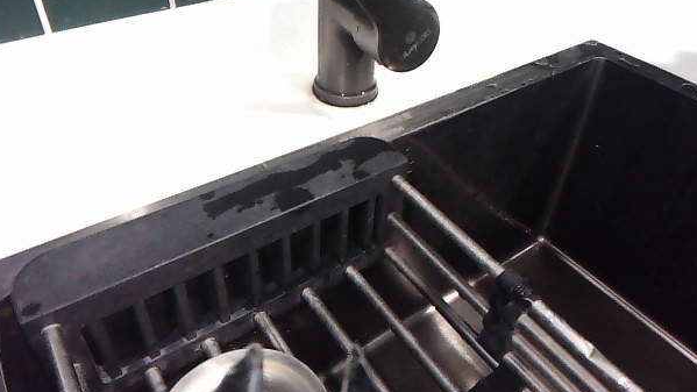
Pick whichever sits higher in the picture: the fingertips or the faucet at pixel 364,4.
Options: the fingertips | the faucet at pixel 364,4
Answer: the faucet at pixel 364,4
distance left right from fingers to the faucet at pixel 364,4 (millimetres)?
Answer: 11 millimetres right.
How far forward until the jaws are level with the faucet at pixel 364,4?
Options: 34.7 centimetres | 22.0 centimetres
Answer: 22.0 centimetres
